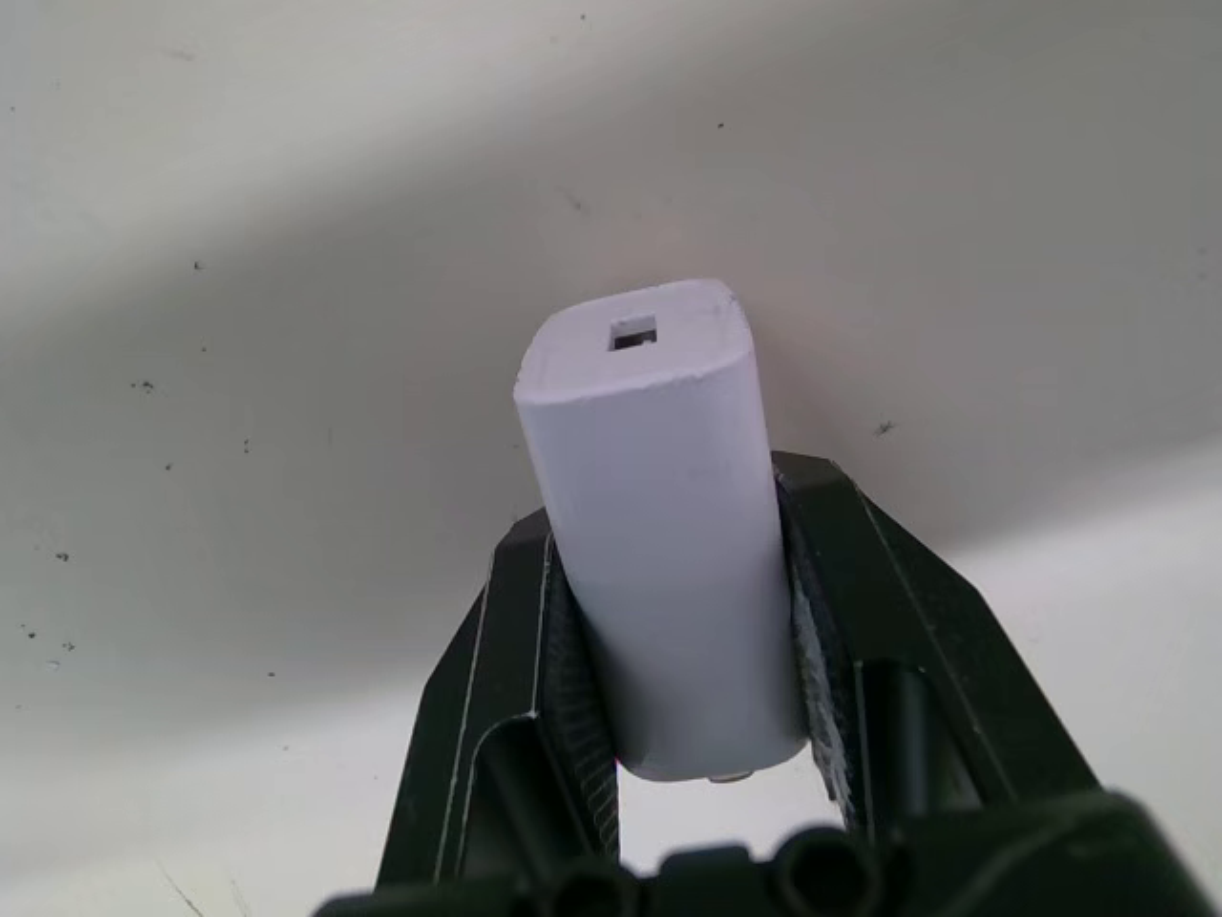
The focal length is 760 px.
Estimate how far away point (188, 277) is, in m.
0.097
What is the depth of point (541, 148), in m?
0.087
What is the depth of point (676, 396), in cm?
6.6
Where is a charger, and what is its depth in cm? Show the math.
Pixel: (669, 556)
Edges: (558, 551), (779, 518)
Size in pixels = √((779 - 558)² + (551 - 518)²) = 223 px
Real size ≈ 2.1 cm
Depth = focal length × real size / size in pixels = 760 × 2.1 / 223 = 7.2 cm
